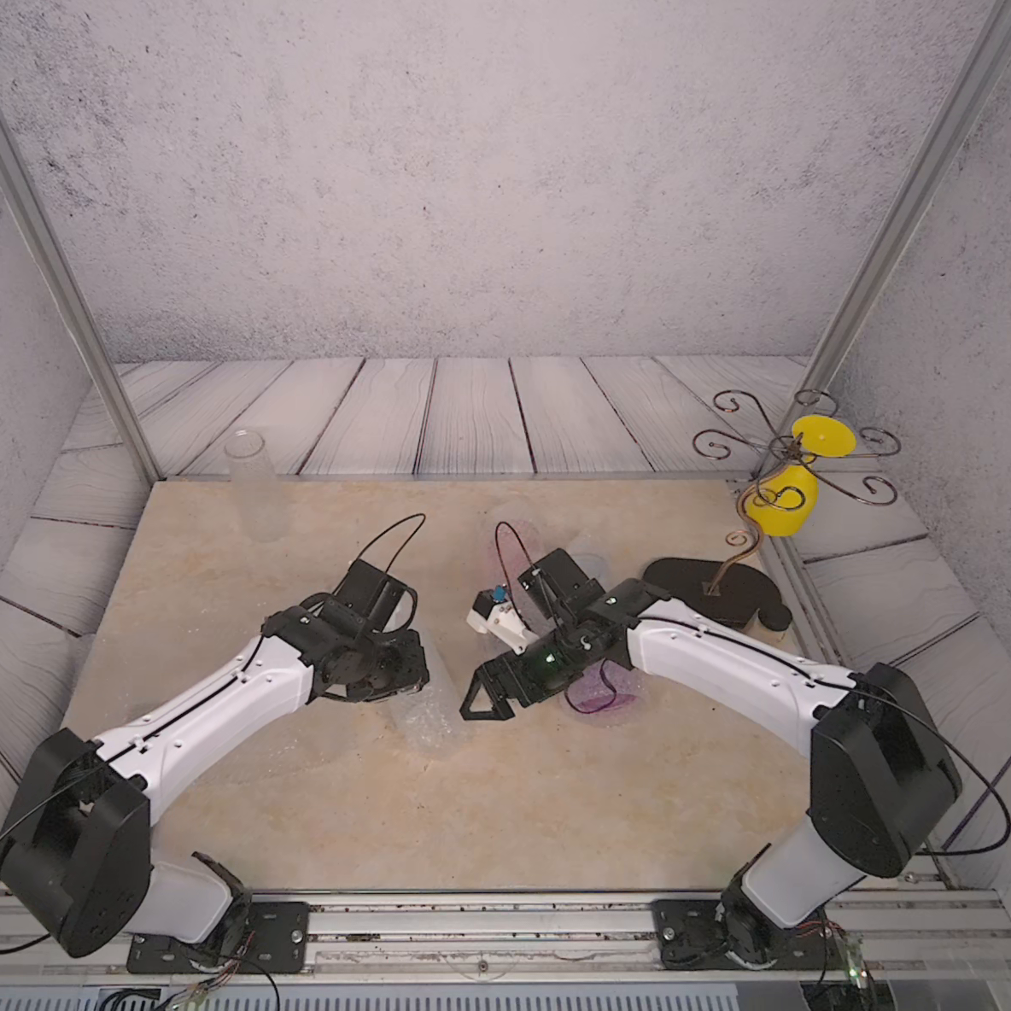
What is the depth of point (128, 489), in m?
1.187
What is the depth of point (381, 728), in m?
0.916
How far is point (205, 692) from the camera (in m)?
0.510
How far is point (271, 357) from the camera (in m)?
1.082
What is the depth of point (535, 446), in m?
1.225
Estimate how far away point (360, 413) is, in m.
1.168
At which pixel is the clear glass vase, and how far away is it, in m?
(260, 494), 1.188 m
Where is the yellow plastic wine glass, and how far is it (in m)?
(780, 506), 0.747 m
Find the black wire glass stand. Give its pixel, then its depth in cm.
(785, 469), 84.3 cm
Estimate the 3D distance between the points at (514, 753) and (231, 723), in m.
0.502
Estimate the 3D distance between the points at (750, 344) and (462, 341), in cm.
47.2
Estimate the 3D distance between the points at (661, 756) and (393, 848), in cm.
38.4
